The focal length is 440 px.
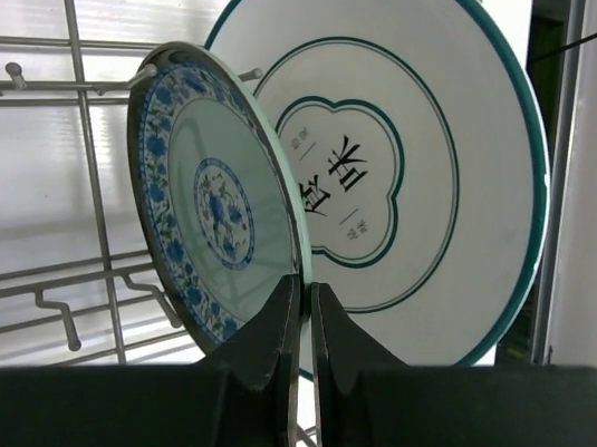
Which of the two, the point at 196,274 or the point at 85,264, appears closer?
the point at 196,274

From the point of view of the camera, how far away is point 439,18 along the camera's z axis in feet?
0.496

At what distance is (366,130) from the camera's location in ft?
0.642

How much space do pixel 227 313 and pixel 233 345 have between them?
134mm

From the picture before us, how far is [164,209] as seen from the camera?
243 millimetres

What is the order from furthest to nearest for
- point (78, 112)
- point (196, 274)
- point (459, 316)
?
1. point (78, 112)
2. point (196, 274)
3. point (459, 316)

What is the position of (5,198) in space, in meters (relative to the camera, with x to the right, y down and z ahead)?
(-0.166, -0.014, 0.251)

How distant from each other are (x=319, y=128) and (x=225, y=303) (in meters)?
0.098

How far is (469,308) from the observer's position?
0.549 feet

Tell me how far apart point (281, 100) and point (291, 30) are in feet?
0.113

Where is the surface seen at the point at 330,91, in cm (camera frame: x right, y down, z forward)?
(1.5, -6.1, 20.5)

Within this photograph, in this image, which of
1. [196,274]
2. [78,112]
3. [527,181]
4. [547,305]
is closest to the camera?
[527,181]

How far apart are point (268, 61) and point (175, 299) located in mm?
137

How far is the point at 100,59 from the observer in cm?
26.1

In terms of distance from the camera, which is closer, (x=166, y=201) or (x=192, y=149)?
(x=192, y=149)

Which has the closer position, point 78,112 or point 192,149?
point 192,149

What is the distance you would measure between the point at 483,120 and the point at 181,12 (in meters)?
0.212

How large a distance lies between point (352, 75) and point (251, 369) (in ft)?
0.503

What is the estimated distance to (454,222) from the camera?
174 mm

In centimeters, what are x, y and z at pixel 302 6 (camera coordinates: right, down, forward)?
(0.2, -9.7, 19.5)

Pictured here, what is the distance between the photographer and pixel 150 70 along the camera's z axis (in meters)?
0.208

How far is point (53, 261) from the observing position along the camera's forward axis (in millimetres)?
268

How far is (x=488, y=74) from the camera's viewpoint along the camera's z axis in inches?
5.62
